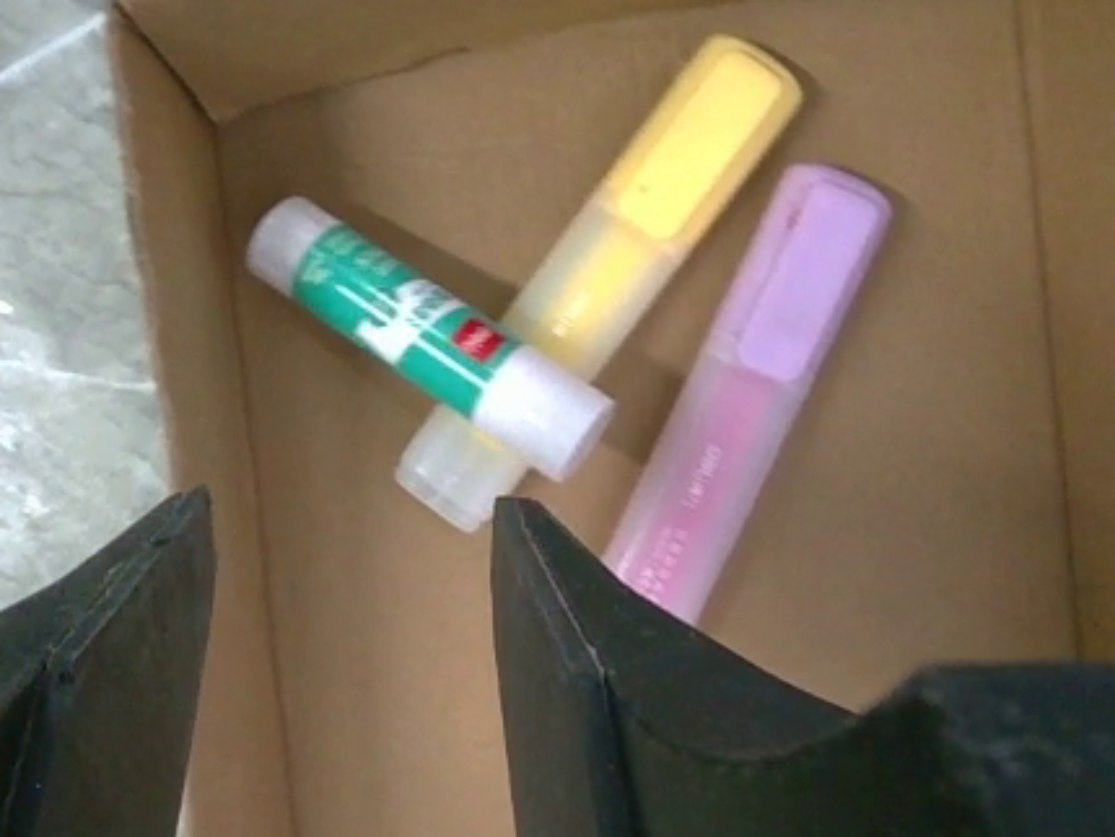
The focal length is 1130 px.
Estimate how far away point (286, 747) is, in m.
0.26
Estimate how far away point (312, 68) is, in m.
0.24
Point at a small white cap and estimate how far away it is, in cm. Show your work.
Pixel: (296, 221)
Edges: (260, 278), (311, 203)
Span in the image = sqrt((311 - 260)^2 + (278 - 203)^2) = 91 px
Physical span: about 1.9 cm
Distance = focal length * physical span / span in the image = 1130 * 1.9 / 91 = 23.6 cm
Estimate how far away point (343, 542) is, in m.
0.26
